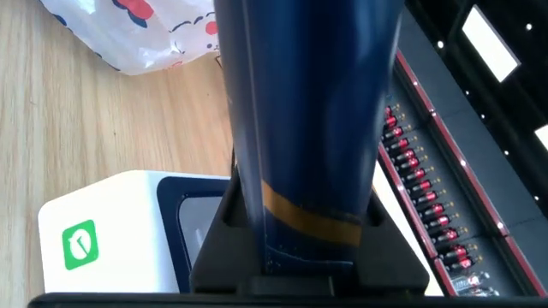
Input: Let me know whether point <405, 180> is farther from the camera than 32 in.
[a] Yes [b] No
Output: a
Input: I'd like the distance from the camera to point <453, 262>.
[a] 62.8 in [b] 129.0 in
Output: a
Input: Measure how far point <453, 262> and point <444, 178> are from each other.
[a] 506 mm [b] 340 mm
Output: a
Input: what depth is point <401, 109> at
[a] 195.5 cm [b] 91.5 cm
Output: a
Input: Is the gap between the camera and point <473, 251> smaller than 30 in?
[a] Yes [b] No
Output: b
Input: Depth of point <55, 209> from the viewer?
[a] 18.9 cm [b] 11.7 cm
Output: b
